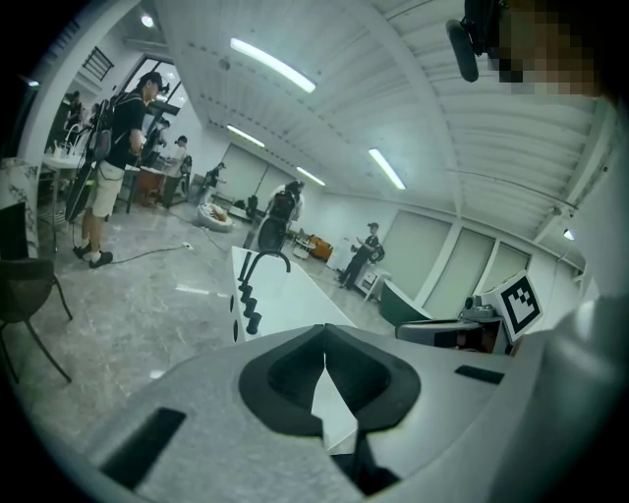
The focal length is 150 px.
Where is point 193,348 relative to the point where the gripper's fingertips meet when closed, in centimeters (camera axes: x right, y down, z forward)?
(-85.8, 59.3, 60.9)

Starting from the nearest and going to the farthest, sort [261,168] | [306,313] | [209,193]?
1. [306,313]
2. [209,193]
3. [261,168]

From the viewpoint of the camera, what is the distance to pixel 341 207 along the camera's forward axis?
5.512 metres

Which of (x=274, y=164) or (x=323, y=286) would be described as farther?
(x=274, y=164)

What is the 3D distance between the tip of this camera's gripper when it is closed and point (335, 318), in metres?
1.045

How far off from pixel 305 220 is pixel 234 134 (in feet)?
14.564

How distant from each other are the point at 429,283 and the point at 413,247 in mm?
985

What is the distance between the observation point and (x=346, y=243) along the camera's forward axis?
4.586m

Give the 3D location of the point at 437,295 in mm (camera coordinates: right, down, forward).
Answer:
(2496, 904, 2595)

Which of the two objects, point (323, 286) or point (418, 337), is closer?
point (418, 337)

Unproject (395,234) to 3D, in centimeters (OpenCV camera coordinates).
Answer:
(206.7, -49.5, 377.4)

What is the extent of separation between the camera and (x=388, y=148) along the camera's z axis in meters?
2.185

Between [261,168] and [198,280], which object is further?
[261,168]

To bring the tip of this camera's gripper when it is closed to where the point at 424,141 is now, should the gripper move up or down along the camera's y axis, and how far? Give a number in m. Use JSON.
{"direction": "up", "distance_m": 1.655}

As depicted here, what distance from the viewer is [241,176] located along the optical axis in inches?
191.09

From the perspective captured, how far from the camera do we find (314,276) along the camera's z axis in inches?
133.63

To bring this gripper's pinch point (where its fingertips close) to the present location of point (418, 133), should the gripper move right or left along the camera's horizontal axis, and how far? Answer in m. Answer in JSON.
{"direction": "right", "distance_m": 1.359}

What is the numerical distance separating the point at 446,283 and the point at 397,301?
1.178 meters

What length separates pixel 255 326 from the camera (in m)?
0.529

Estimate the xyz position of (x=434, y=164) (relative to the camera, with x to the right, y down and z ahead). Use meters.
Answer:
(1.901, -1.452, 1.876)

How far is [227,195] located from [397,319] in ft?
21.189

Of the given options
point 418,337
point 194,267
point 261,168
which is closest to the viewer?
point 418,337

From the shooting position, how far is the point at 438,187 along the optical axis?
2.328 metres

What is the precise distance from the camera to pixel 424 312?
2.355 meters

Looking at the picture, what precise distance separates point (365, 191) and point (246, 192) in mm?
4322

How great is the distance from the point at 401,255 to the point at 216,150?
6927 mm

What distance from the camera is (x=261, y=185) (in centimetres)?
522.0
